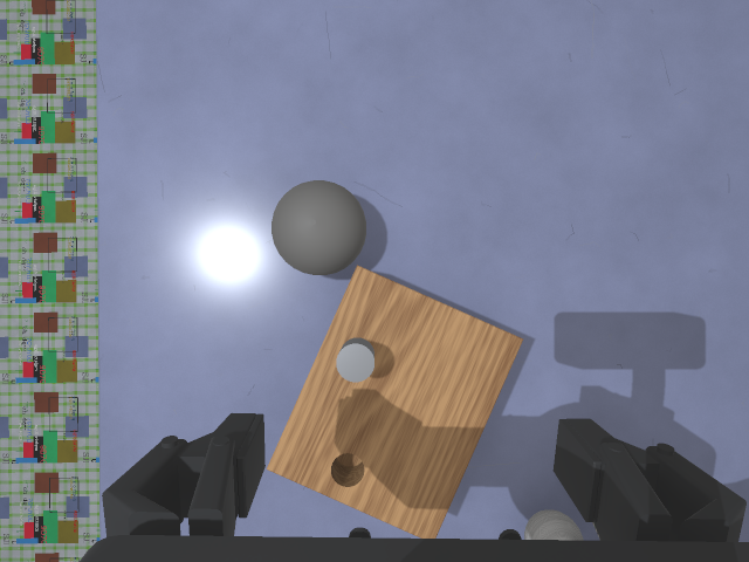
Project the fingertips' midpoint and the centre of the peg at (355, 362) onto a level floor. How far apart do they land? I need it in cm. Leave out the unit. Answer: 2.8
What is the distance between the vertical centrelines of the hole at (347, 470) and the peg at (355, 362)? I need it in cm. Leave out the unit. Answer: 6.3
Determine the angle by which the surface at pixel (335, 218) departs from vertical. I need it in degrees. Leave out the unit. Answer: 65
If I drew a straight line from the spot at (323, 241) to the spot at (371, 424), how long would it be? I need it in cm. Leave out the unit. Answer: 10.3
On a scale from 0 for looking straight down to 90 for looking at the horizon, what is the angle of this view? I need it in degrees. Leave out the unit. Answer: 1
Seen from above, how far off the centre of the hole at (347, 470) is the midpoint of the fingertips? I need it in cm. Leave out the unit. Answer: 5.4
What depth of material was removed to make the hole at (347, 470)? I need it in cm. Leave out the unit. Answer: 2.8
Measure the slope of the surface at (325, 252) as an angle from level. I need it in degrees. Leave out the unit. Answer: 38
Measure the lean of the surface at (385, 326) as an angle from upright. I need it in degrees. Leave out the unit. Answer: 90
